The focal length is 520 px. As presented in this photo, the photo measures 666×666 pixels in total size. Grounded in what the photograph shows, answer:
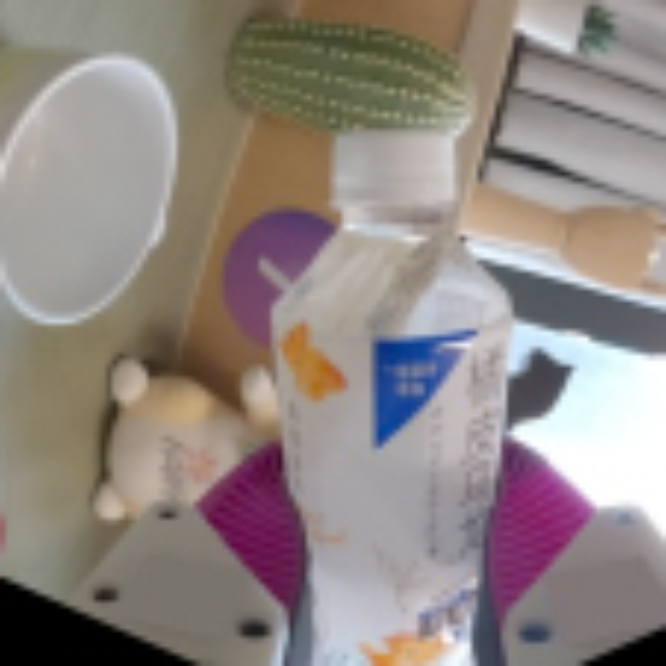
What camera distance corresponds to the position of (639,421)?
96.3cm

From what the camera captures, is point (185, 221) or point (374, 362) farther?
point (185, 221)

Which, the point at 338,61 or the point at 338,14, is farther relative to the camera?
the point at 338,14

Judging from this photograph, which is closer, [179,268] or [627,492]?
[179,268]

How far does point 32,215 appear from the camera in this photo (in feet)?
0.640

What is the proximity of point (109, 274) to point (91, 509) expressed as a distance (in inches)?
10.68

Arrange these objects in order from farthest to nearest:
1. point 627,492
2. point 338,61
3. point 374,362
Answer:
point 627,492, point 338,61, point 374,362

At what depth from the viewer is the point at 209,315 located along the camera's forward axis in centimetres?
44.0

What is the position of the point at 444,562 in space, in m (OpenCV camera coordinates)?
(0.025, 0.057, 0.114)

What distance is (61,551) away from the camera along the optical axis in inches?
13.03

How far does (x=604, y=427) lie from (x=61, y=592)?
1.018 meters

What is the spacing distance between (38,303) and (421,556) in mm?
138

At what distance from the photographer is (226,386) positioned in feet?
1.452

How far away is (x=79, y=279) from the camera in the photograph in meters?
0.178

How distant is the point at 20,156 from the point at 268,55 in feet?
0.672

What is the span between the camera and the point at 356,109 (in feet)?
1.053

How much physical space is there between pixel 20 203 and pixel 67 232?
0.038 meters

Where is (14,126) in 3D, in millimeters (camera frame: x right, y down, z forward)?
(-86, -48, 109)

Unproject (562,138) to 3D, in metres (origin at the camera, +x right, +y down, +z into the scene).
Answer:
(0.312, -0.257, 0.616)

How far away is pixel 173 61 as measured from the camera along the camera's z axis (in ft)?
0.918

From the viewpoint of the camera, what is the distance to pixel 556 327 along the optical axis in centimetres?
84.5

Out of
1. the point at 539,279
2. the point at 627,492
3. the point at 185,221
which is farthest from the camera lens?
the point at 627,492

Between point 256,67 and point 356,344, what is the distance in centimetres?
30.8
